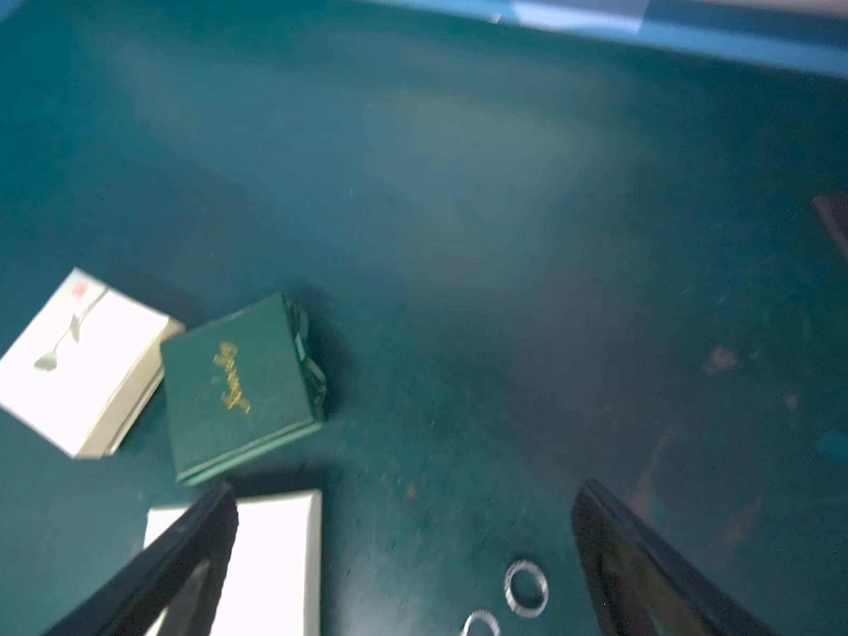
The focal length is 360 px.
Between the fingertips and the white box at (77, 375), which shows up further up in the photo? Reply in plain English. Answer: In the photo, the white box at (77, 375) appears further up.
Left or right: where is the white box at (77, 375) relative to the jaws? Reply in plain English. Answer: Left for the white box at (77, 375).
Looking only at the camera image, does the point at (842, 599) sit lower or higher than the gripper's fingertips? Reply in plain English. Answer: The point at (842, 599) is lower in the camera image.
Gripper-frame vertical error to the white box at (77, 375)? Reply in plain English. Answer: Move 5.1 cm down.
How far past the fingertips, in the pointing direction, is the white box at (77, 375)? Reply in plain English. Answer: Estimated 12.7 cm.
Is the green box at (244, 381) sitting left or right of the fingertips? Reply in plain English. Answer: Confirmed: left.
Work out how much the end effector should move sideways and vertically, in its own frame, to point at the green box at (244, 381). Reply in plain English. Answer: The gripper should go 10.0 cm left and 5.0 cm down.
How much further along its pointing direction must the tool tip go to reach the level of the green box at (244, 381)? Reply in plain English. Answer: The green box at (244, 381) is 12.1 cm ahead.
